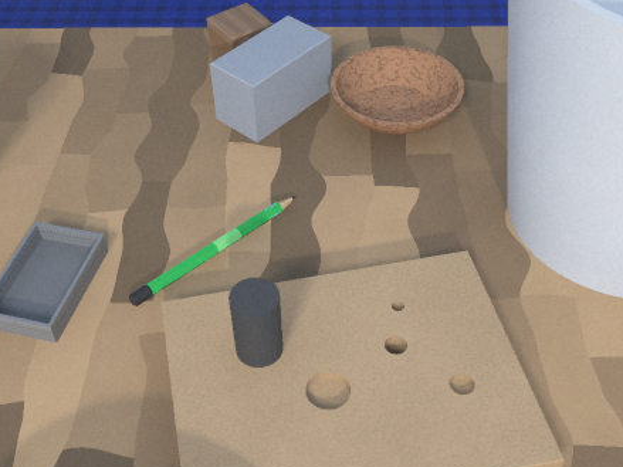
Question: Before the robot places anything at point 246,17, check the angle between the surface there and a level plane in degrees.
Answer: 0

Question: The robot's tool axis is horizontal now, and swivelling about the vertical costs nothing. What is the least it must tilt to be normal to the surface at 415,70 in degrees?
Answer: 42

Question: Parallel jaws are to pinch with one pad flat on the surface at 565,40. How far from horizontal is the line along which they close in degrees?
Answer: 9

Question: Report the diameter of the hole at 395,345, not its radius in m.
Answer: 0.01

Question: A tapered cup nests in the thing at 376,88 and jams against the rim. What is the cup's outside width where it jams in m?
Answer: 0.07

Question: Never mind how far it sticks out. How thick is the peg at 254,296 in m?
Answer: 0.02

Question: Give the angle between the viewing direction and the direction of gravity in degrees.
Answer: 44

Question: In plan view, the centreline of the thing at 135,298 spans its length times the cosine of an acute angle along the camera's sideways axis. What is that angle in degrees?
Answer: 43

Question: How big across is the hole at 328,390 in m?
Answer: 0.02

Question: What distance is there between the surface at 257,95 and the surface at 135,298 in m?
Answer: 0.14

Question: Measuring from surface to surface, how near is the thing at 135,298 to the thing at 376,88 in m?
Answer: 0.06

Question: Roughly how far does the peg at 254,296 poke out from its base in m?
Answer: 0.04

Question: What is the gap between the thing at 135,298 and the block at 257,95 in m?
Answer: 0.06

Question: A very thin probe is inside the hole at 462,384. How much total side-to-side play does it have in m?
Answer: 0.01

